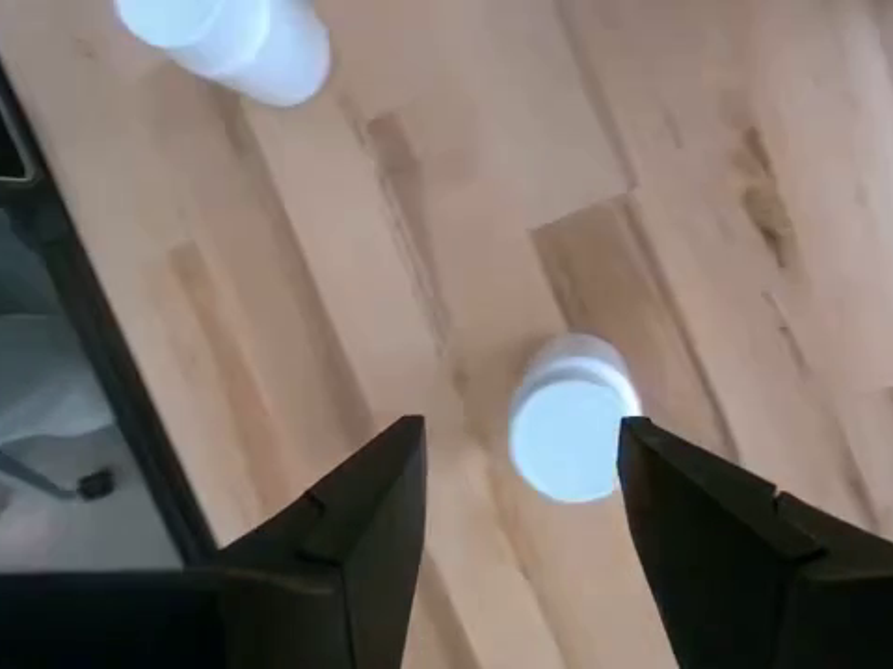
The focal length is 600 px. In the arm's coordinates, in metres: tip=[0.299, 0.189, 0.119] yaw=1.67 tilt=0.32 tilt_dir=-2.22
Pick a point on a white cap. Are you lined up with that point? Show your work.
White cap: pixel (577, 396)
Where the gripper would land: (563, 373)
Error right in the image ≈ 0.005 m
Error up in the image ≈ -0.004 m
Image right, in the arm's axes = (cos(yaw), sin(yaw)) = (cos(1.67), sin(1.67)) = (-0.099, 0.995)
Image up, in the arm's axes = (-sin(yaw), cos(yaw)) = (-0.995, -0.099)
Move = error right × image right + error up × image up = 0.005 × (-0.099, 0.995) + (-0.004) × (-0.995, -0.099) = (0.003, 0.005) m
Target = tip + move = (0.299, 0.189) + (0.003, 0.005) = (0.302, 0.194) m
Length of the move = √(0.003² + 0.005²) = 0.006 m
Lined up (within 0.02 m)? 0.006 < 0.02, so yes
